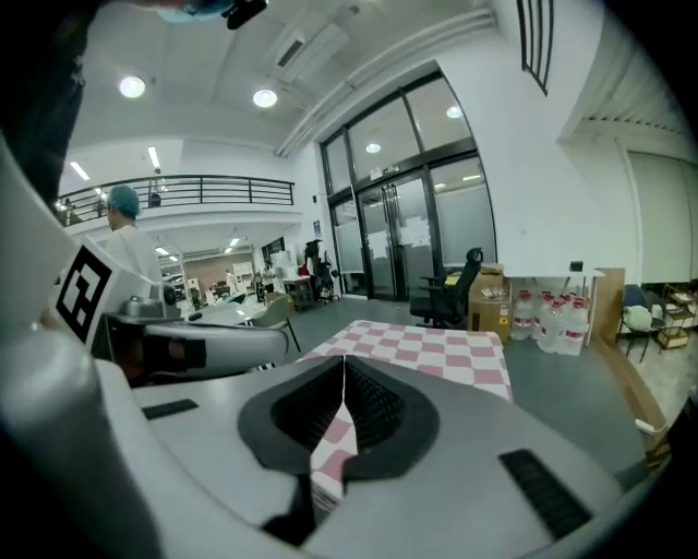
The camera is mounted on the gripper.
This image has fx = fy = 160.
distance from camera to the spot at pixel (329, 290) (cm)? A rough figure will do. approximately 414 cm
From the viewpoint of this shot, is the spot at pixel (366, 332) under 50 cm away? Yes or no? no
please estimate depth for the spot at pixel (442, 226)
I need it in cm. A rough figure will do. approximately 250 cm
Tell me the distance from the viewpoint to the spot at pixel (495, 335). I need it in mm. approximately 487 mm
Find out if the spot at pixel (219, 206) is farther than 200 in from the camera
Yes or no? no
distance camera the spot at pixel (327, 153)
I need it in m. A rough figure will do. approximately 3.77 m
